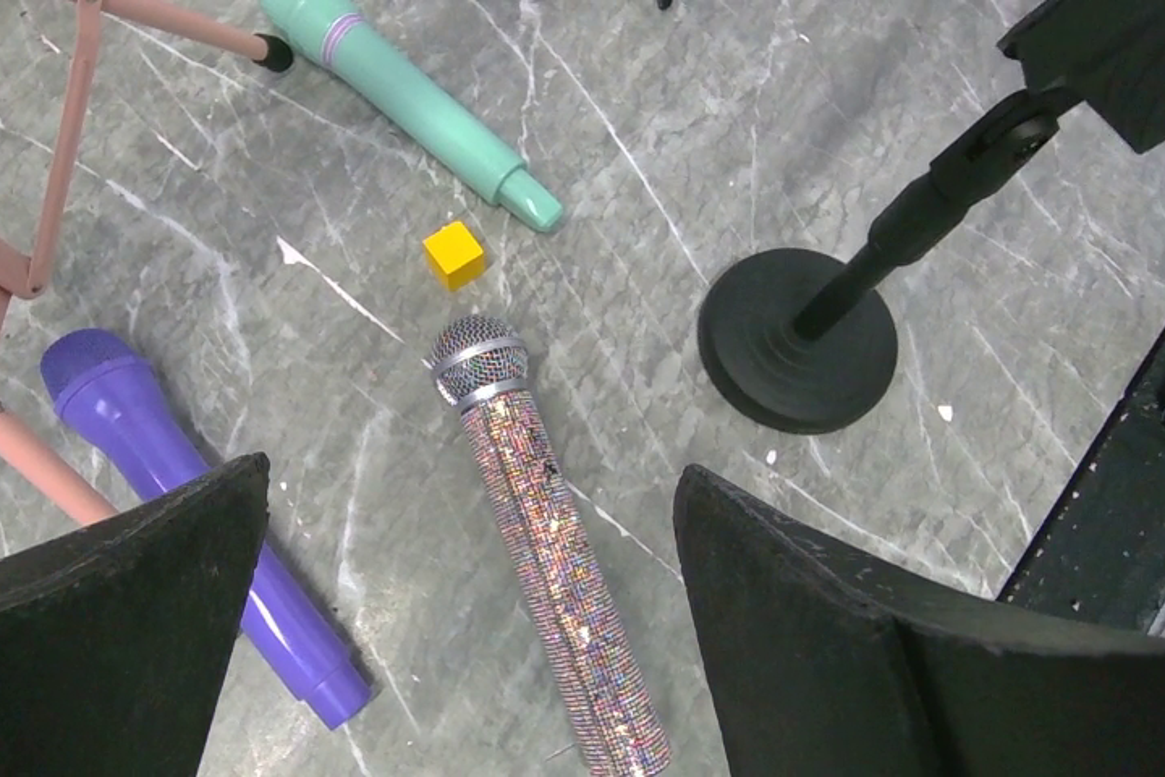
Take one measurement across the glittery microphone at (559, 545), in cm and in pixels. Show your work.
True size: about 3.8 cm
Edges: (513, 564), (587, 535)
Size in the image = sqrt((587 - 513)^2 + (564 - 535)^2) = 79 px
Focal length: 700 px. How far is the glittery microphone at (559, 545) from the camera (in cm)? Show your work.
Depth = focal length * true size / size in the image = 700 * 3.8 / 79 = 33.7 cm
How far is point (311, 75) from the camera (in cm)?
44.7
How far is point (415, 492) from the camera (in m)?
0.37
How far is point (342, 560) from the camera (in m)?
0.36
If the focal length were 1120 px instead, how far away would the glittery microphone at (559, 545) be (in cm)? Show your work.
Depth = focal length * true size / size in the image = 1120 * 3.8 / 79 = 53.9 cm
